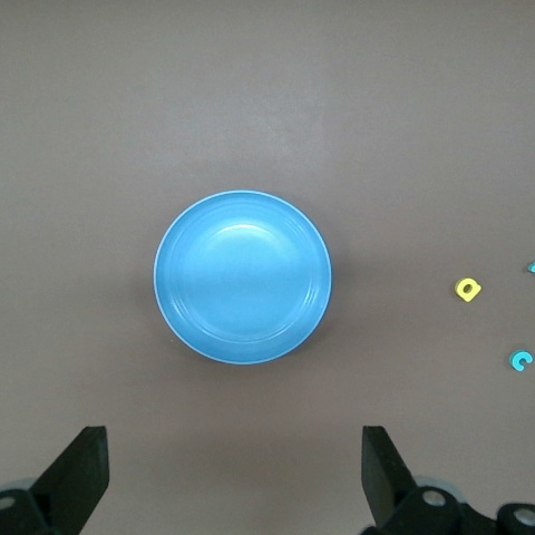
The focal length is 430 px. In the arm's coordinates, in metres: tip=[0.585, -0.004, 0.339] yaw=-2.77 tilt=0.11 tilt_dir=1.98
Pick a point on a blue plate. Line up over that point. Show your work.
Blue plate: pixel (243, 268)
Spot straight below the gripper: (252, 268)
Offset right in the image ≈ -0.010 m
Offset up in the image ≈ 0.001 m
Image right, in the arm's axes = (cos(yaw), sin(yaw)) = (cos(-2.77), sin(-2.77)) = (-0.932, -0.363)
Image up, in the arm's axes = (-sin(yaw), cos(yaw)) = (0.363, -0.932)
Move = offset right × image right + offset up × image up = -0.010 × (-0.932, -0.363) + 0.001 × (0.363, -0.932) = (0.010, 0.003) m
New position = tip + move = (0.585, -0.004) + (0.010, 0.003) = (0.595, -0.001) m
Length of the move = √(0.010² + 0.003²) = 0.010 m
Lined up before moving (within 0.02 m)? 0.010 < 0.02, so yes
